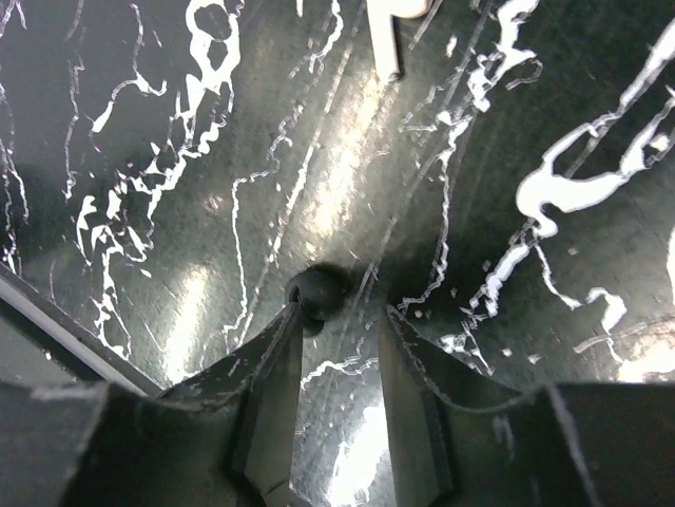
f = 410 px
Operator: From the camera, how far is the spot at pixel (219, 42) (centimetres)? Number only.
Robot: 14.7
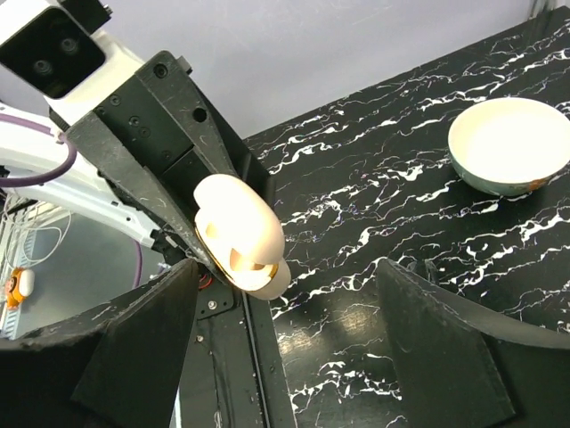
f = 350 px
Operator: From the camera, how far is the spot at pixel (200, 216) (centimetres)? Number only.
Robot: 16.2
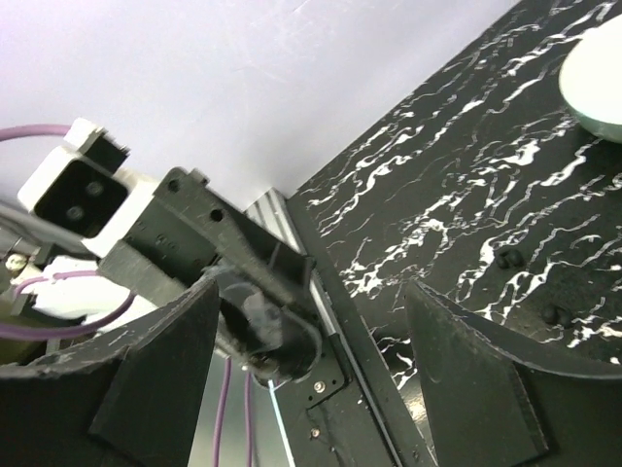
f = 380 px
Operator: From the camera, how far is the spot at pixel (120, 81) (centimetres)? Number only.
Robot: 53.3
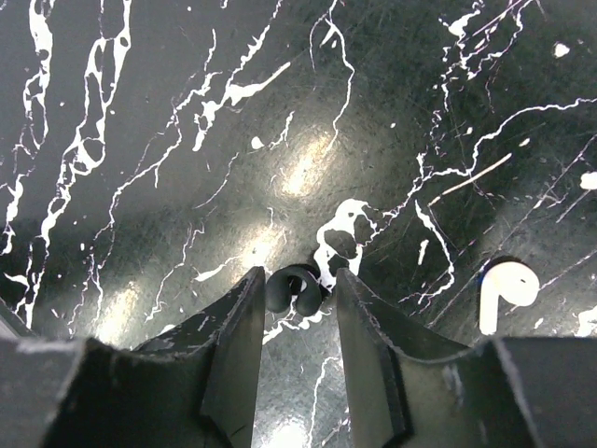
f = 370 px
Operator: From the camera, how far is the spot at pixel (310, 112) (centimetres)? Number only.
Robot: 16.5
